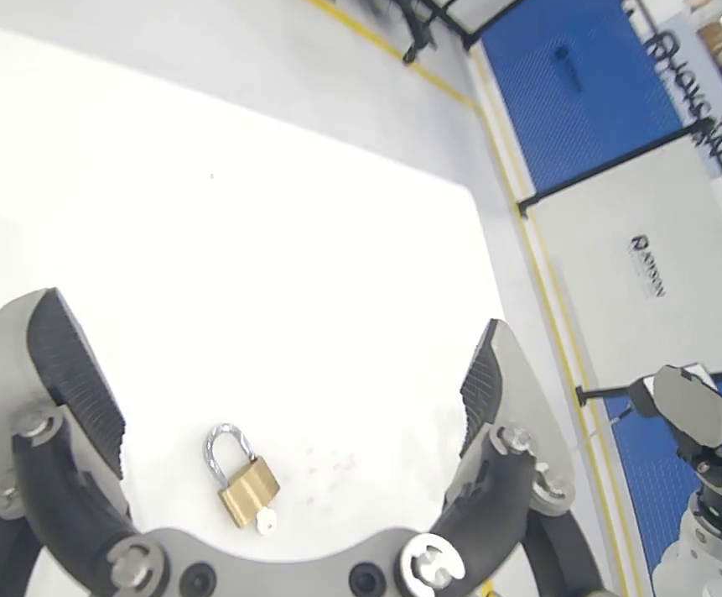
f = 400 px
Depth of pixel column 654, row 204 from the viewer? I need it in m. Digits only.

2.698

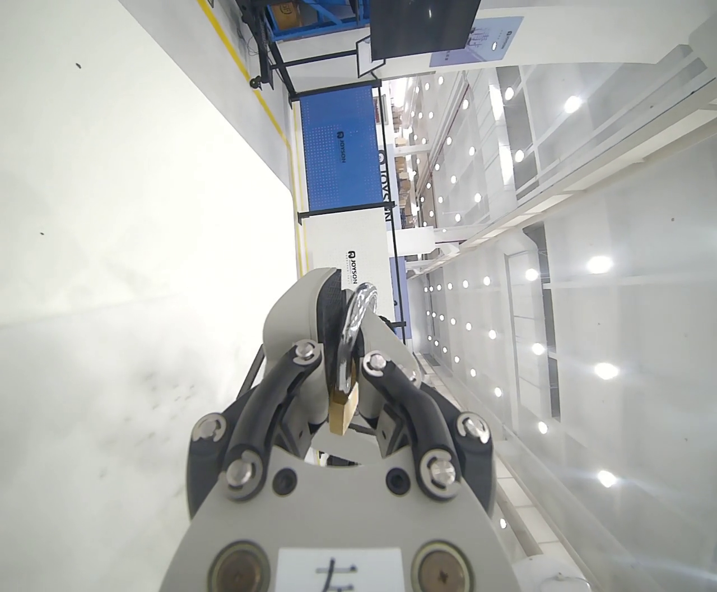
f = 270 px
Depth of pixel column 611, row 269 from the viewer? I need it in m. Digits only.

6.005

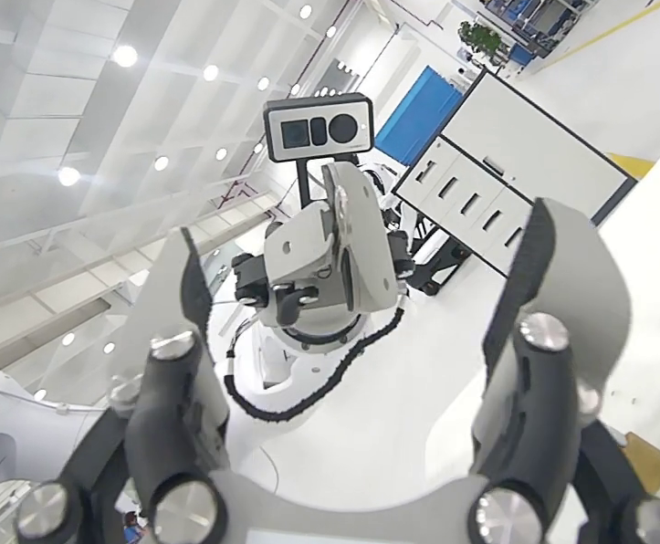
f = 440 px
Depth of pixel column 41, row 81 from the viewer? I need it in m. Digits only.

3.225

